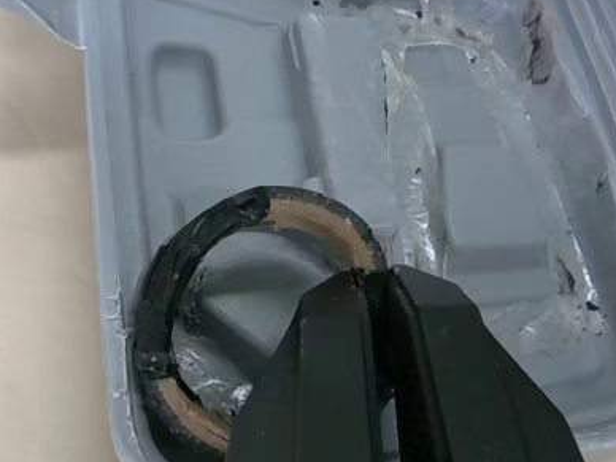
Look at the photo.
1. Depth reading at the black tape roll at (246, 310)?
roughly 4.4 inches
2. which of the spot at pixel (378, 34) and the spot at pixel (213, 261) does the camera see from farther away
the spot at pixel (378, 34)
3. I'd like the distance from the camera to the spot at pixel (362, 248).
roughly 4.2 inches
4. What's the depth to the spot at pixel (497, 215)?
roughly 5.6 inches
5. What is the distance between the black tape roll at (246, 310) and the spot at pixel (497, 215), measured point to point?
roughly 2.5 inches
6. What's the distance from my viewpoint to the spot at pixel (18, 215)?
roughly 4.9 inches
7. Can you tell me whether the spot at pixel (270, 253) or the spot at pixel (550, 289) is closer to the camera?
the spot at pixel (270, 253)
